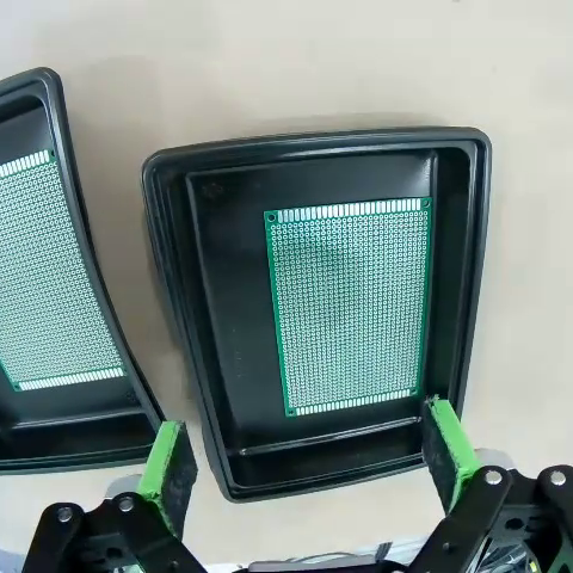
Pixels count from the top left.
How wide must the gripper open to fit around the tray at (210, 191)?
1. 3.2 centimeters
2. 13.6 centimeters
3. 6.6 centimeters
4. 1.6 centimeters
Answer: 2
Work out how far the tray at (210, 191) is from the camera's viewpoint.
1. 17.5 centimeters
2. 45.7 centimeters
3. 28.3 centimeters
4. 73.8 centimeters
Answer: 1
